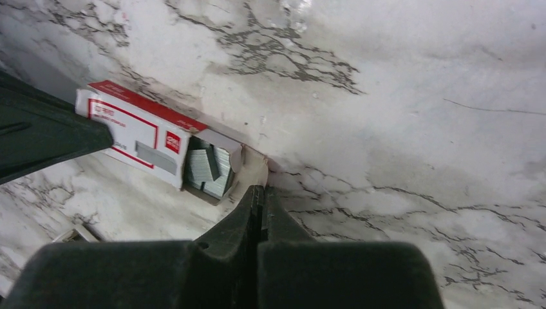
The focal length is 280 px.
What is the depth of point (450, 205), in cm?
12.6
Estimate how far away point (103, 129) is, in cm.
15.1
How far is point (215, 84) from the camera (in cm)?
14.1
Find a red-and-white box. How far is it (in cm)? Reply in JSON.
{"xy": [152, 130], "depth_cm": 14.4}
